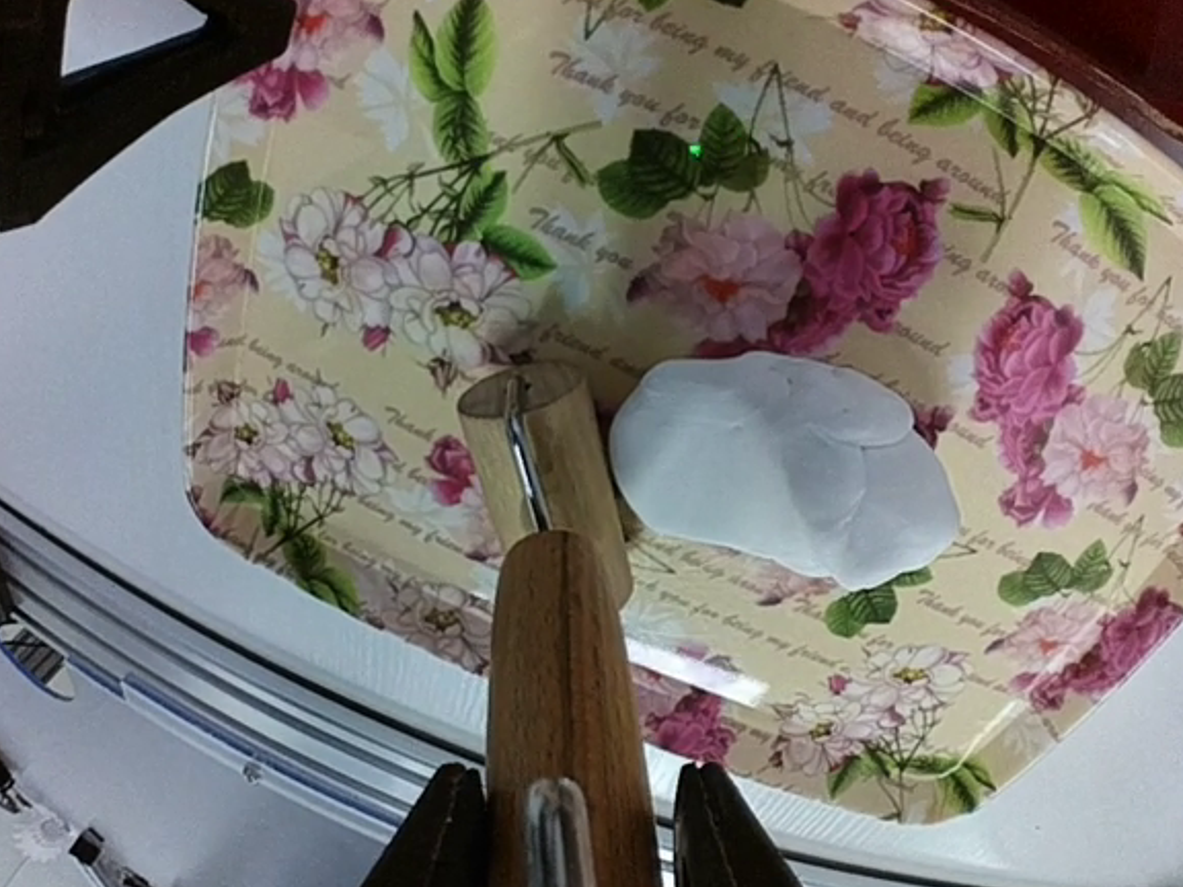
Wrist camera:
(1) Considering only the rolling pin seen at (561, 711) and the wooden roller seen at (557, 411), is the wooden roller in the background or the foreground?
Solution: The background
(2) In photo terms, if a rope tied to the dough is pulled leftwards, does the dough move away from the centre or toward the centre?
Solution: Toward the centre
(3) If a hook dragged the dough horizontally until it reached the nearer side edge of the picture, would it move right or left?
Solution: Right
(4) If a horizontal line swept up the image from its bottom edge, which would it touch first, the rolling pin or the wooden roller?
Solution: The rolling pin
